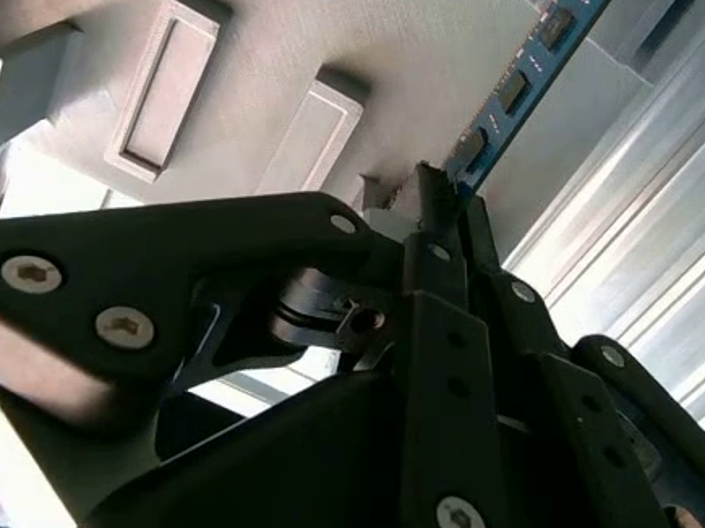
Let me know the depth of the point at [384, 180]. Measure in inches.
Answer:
8.6 in
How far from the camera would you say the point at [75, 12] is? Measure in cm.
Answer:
19.8 cm
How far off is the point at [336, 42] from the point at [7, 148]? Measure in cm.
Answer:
12.5 cm
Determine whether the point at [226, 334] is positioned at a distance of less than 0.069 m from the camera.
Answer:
no
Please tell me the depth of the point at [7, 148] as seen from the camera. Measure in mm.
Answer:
233 mm
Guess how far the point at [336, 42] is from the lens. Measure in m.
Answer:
0.196 m
